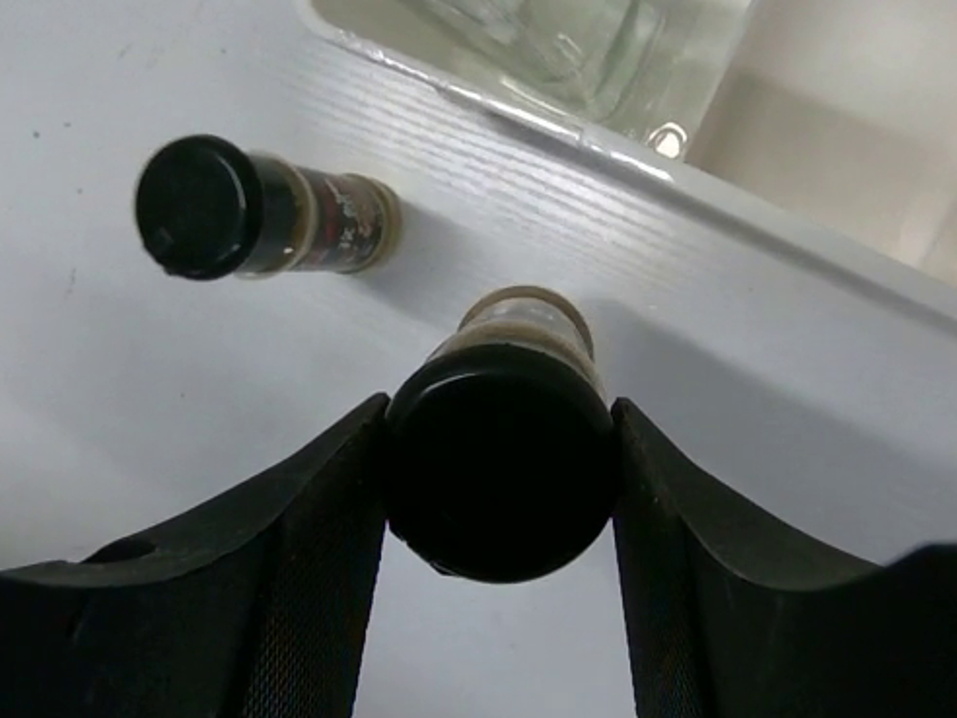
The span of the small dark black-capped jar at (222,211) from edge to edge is 3.5 centimetres.
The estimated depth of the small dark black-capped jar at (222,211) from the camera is 20.9 centimetres.
